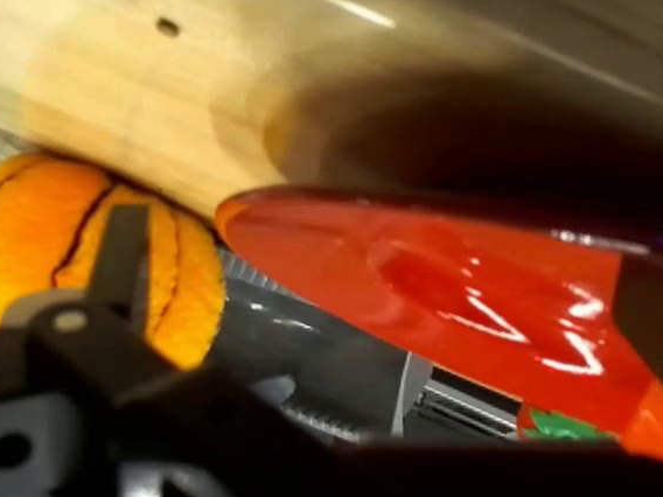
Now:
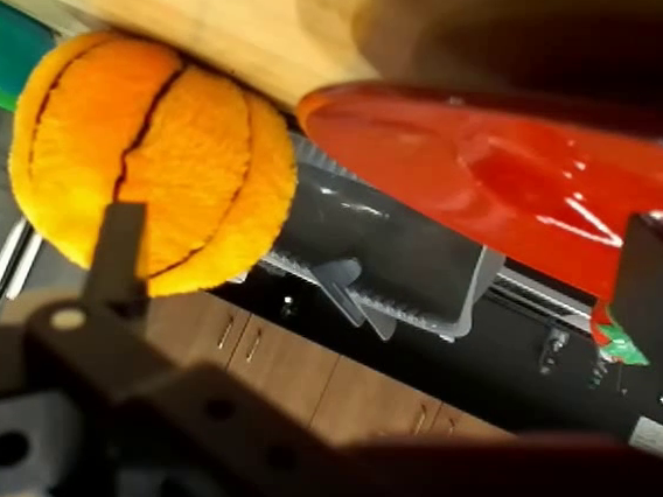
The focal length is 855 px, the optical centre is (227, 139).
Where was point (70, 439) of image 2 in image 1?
on the gripper
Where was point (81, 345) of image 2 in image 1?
on the gripper
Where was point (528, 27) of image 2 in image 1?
[415, 136]
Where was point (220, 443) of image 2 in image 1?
on the gripper
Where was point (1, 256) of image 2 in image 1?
out of view
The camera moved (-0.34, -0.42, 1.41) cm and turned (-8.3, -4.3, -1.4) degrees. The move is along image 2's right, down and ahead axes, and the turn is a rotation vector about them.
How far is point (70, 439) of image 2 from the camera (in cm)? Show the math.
In image 1: it moves with the camera, so can't triangulate
Depth ≈ 11.3 cm
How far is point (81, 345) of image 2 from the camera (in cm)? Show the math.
In image 1: it moves with the camera, so can't triangulate
Depth ≈ 10.7 cm
